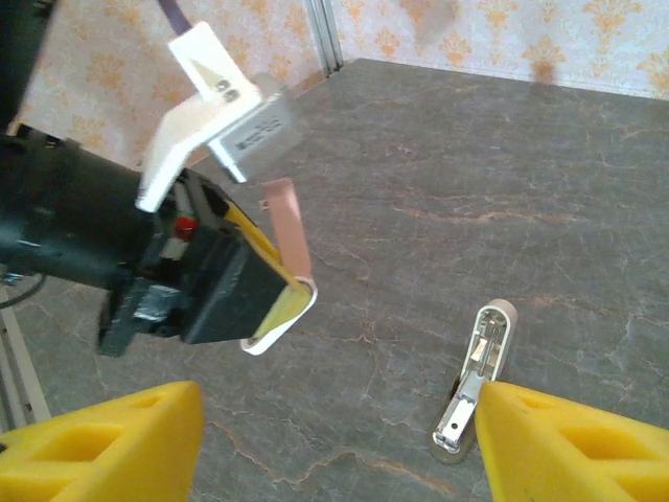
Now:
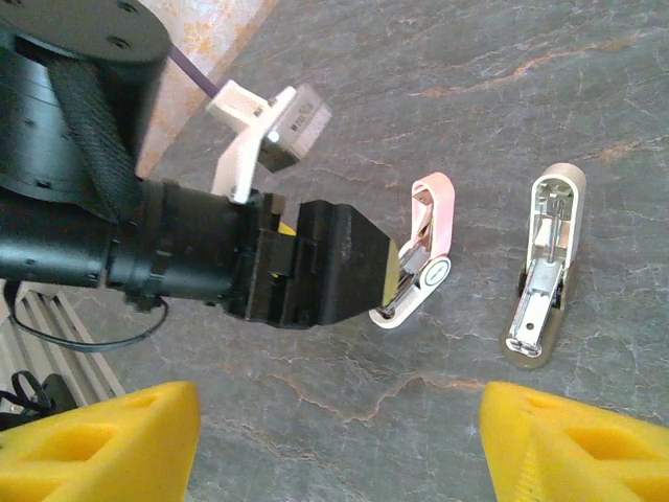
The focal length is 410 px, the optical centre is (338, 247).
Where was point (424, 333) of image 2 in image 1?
[364, 413]
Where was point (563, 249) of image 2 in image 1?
[492, 367]
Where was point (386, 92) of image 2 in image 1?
[374, 200]
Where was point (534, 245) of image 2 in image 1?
[470, 358]
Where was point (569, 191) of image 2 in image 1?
[504, 322]
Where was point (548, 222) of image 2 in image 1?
[484, 342]
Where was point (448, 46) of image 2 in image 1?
[432, 180]
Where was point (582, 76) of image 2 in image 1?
[528, 236]
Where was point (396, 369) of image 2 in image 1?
[333, 441]
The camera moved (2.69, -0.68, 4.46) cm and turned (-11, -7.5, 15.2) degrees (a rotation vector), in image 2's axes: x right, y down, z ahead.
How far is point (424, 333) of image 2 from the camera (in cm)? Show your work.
Same point in image 1: (364, 413)
Lens distortion: small
Corrected for the turn = (364, 413) rotated by (11, 7.5, -15.2) degrees = (447, 312)
Parallax in x = 447 - 424 = 23 px
Pixels from centre = 447 - 338 = 109 px
Depth = (focal length * move right - pixels from centre * move ahead) / parallax = (410 * 2.69 - 109 * 4.46) / 23 = (1102.9 - 486.14) / 23 = 616.76 / 23 = 26.8 cm
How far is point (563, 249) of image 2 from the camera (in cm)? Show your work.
Same point in image 1: (492, 367)
Lens distortion: small
Corrected for the turn = (492, 367) rotated by (11, 7.5, -15.2) degrees = (568, 238)
Parallax in y = 238 - 249 = -11 px
Pixels from centre = 238 - 247 = -9 px
Depth = (focal length * move down - pixels from centre * move ahead) / parallax = (410 * (-0.68) - (-9) * 4.46) / (-11) = (-278.8 - (-40.14)) / (-11) = -238.66 / (-11) = 21.7 cm
